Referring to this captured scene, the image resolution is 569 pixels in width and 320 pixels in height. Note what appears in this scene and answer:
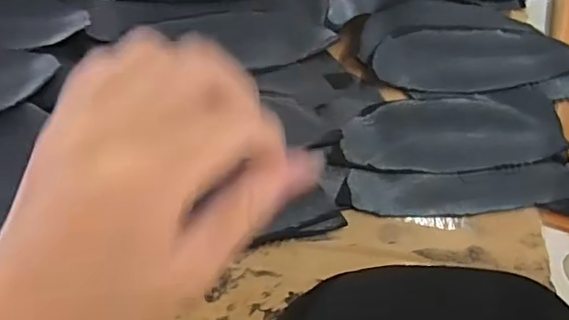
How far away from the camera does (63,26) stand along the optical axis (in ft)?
1.071

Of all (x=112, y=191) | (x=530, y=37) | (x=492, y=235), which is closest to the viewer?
(x=112, y=191)

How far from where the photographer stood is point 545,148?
0.321 m

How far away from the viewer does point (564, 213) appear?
31.4 cm

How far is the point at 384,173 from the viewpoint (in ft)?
1.026

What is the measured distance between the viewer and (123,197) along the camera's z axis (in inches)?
6.45

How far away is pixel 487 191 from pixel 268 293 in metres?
0.137

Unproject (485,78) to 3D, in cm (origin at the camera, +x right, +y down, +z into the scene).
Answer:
(12.8, -5.2, 34.2)

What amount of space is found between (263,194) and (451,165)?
0.531 feet

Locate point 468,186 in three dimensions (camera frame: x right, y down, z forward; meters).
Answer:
(0.107, 0.016, 0.312)

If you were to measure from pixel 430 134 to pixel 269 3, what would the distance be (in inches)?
5.19

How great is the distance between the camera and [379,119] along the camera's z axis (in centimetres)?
32.6

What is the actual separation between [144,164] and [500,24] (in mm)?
292

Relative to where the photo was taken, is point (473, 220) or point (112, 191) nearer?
point (112, 191)

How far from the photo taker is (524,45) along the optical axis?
0.345 meters

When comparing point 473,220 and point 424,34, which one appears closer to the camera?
point 473,220

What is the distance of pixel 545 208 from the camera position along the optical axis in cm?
31.4

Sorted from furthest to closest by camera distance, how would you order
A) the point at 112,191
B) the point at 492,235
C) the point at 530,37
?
the point at 530,37
the point at 492,235
the point at 112,191

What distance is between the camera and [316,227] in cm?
29.6

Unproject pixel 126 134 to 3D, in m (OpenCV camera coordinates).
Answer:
(-0.046, -0.007, 0.168)

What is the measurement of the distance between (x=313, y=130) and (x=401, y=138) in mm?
53

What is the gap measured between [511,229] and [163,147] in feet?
0.714
